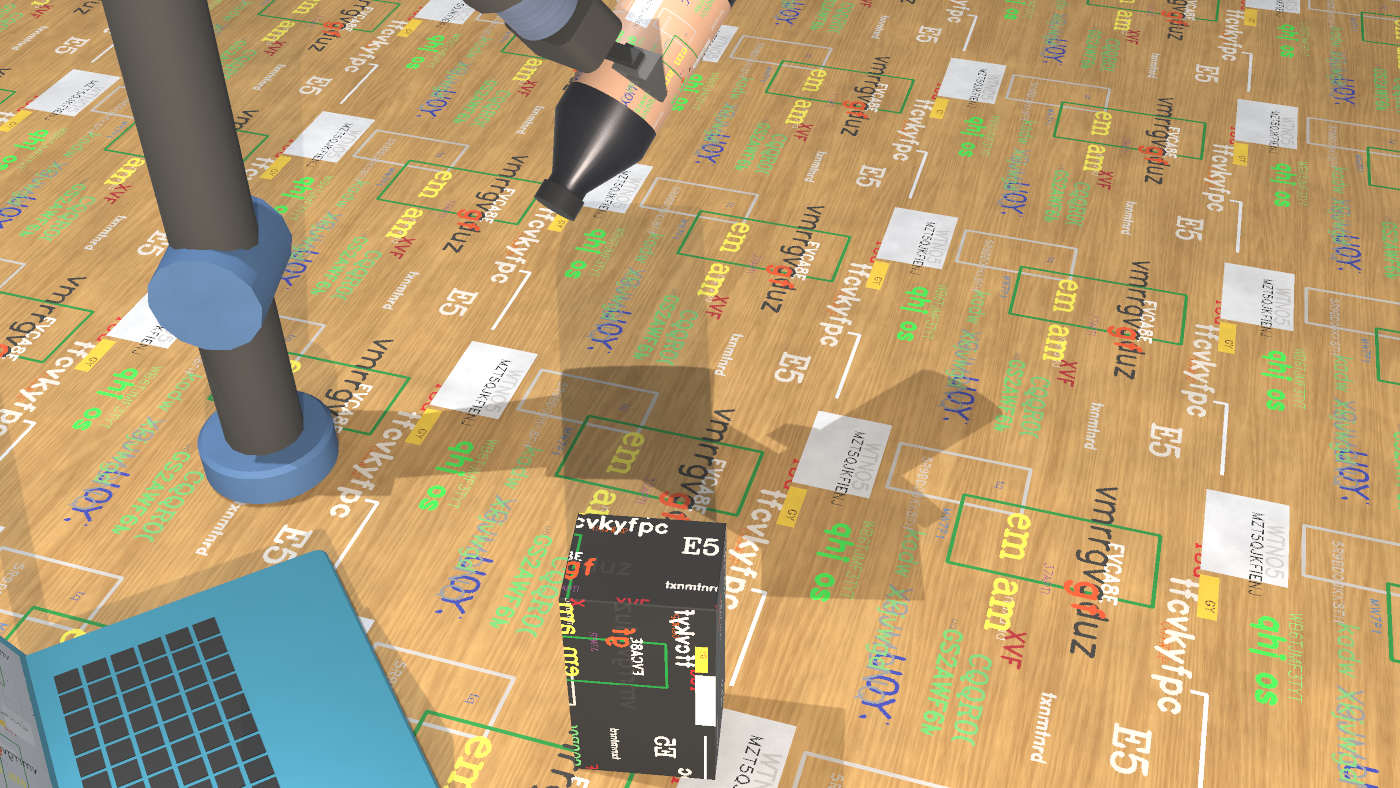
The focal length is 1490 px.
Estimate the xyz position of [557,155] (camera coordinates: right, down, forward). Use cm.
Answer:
(-9.1, -15.2, 95.0)

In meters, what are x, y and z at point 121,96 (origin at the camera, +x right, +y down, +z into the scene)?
(-0.635, -0.327, 1.637)

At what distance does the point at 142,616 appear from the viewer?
1064 millimetres

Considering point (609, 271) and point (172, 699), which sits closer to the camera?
point (172, 699)

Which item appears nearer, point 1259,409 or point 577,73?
point 577,73

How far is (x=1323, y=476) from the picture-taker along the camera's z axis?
3.884 ft

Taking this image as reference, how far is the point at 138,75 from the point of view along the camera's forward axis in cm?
94.0

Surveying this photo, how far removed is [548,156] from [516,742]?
2.383 ft

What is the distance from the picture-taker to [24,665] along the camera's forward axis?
102.6 centimetres

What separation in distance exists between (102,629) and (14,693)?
8.5 cm

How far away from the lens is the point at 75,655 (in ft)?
3.406

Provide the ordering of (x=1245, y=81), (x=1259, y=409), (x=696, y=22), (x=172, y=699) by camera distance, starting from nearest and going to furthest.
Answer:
(x=696, y=22)
(x=172, y=699)
(x=1259, y=409)
(x=1245, y=81)

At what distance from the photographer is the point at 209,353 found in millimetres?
1094

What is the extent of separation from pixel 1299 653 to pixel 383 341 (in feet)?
2.574

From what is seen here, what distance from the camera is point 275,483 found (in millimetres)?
1149

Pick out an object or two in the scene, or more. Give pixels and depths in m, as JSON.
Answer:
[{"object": "box", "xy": [645, 644], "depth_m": 0.888}]

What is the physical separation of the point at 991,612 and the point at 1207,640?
15.2 centimetres

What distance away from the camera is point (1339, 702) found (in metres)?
1.019
